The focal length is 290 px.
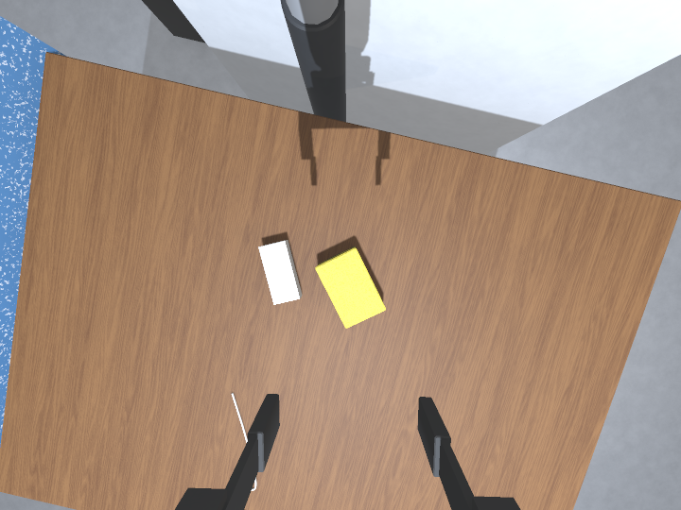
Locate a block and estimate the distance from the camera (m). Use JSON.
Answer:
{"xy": [280, 272], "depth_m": 0.432}

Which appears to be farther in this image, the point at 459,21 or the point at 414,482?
the point at 459,21

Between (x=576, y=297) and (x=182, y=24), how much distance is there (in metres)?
1.62

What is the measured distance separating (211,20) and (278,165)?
577mm

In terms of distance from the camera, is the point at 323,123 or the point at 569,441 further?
the point at 569,441

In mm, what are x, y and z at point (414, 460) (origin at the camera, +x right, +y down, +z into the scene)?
(125, 348, 485)

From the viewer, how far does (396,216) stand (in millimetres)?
444

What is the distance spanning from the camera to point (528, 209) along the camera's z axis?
43.8cm

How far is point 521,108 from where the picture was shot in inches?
30.96

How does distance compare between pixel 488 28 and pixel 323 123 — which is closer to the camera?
pixel 323 123

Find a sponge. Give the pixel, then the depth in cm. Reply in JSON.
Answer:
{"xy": [350, 287], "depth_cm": 42.3}

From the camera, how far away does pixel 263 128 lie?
1.429 feet

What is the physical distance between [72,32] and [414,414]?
2022 millimetres

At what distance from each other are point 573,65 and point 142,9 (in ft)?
5.53

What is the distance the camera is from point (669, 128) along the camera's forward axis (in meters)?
1.28

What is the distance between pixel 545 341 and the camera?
45.9 centimetres

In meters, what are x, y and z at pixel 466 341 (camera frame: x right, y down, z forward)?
(0.203, 0.139, 0.462)

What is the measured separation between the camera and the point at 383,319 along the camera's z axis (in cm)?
46.2

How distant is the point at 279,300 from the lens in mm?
437
